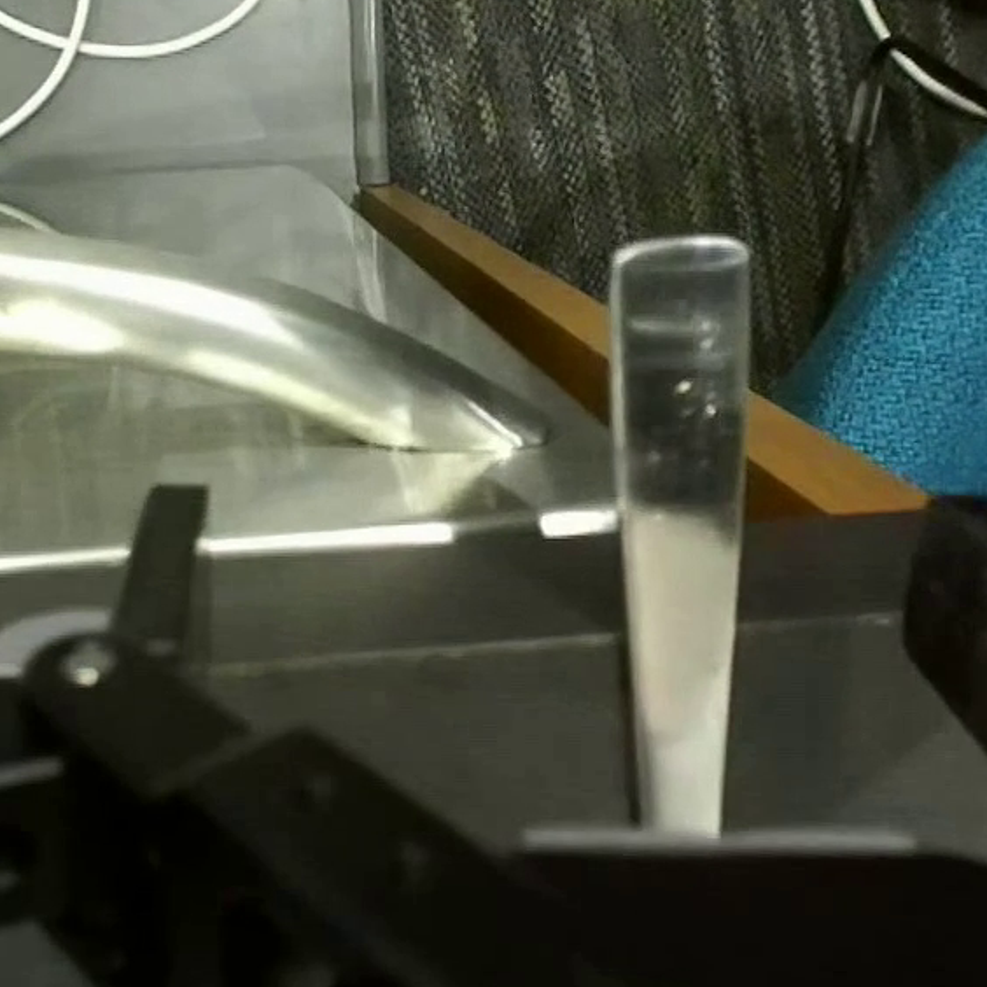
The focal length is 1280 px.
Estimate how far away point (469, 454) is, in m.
0.248
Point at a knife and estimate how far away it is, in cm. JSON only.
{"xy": [683, 590], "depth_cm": 17.0}
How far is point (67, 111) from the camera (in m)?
0.989
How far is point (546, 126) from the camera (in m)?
1.040
